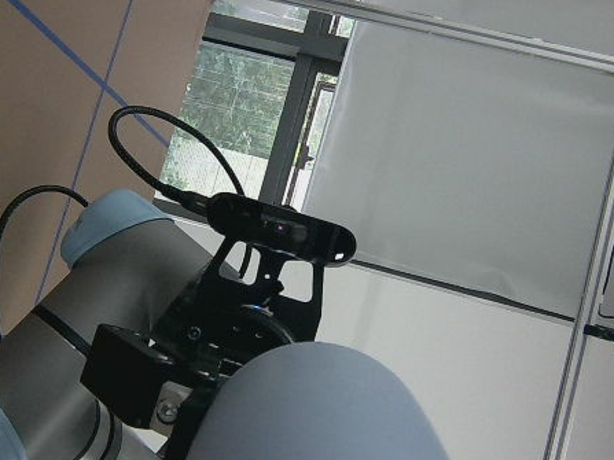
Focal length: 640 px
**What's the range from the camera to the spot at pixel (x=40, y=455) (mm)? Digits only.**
425

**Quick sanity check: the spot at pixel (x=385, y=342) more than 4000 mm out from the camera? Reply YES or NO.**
NO

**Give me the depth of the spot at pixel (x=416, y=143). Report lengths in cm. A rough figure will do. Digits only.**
264

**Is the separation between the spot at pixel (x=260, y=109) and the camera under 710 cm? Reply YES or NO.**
YES

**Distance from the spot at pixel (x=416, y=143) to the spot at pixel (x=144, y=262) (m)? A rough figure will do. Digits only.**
2.30

